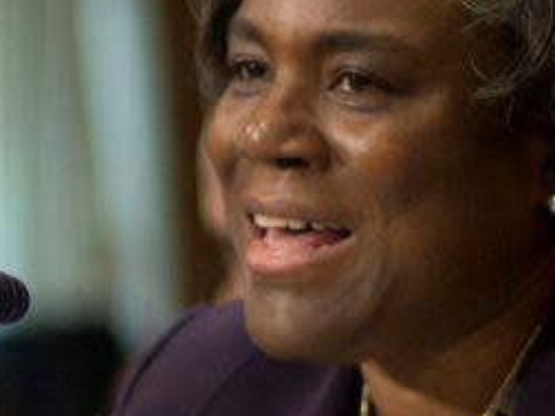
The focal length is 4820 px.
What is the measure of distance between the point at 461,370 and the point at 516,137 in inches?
10.1

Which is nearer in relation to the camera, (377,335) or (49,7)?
(377,335)

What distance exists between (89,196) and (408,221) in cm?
1382

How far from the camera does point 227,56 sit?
4476 millimetres

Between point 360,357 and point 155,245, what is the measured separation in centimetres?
1382

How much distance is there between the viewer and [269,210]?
4055 mm

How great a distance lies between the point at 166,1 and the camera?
59.6 feet

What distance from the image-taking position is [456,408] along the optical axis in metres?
4.32

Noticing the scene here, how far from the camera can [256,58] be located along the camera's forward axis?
4.18 metres

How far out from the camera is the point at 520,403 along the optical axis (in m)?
4.14

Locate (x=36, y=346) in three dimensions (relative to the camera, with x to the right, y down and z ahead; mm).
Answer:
(-764, 439, 15273)

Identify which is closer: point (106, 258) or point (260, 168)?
point (260, 168)

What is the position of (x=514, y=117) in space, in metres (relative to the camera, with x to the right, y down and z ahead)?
(0.20, -0.08, 4.10)

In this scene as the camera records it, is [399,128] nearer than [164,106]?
Yes

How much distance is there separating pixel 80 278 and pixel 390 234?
538 inches

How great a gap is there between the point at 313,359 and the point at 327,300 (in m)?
0.09

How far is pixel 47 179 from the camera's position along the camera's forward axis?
17715mm

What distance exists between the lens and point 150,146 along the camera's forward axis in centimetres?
1812

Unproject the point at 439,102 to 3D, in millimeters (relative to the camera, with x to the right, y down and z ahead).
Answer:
(135, -88, 4029)

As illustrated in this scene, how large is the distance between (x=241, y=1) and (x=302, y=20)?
1.71 feet

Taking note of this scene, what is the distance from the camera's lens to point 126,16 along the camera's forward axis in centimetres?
1800
